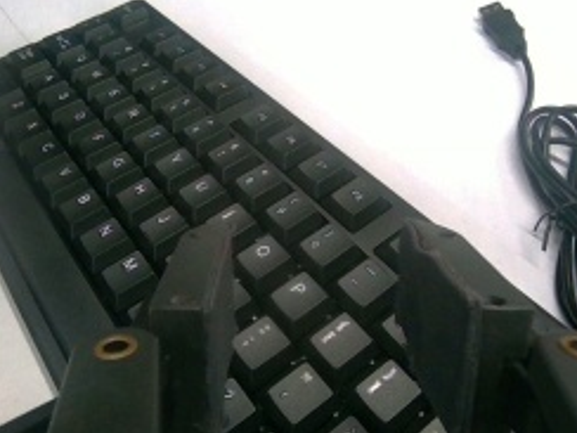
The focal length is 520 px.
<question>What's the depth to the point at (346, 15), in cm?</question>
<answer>Approx. 30.4 cm.</answer>
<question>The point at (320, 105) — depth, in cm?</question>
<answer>Approx. 25.1 cm.</answer>
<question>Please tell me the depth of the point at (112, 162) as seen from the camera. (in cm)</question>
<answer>Approx. 20.0 cm.</answer>
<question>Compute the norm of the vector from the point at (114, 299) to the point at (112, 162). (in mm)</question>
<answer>Approx. 62 mm.</answer>
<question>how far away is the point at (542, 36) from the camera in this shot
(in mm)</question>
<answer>Approx. 285 mm.</answer>
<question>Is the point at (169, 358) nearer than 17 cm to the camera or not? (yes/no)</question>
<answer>Yes.</answer>
